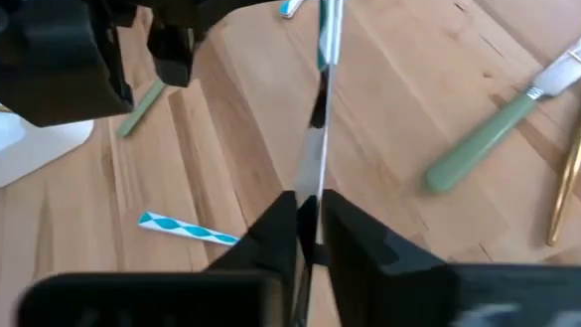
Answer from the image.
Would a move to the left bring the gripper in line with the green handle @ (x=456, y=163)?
no
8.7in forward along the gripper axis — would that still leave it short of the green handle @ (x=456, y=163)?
no
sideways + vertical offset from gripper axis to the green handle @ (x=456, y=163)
right 4.6in and down 1.4in
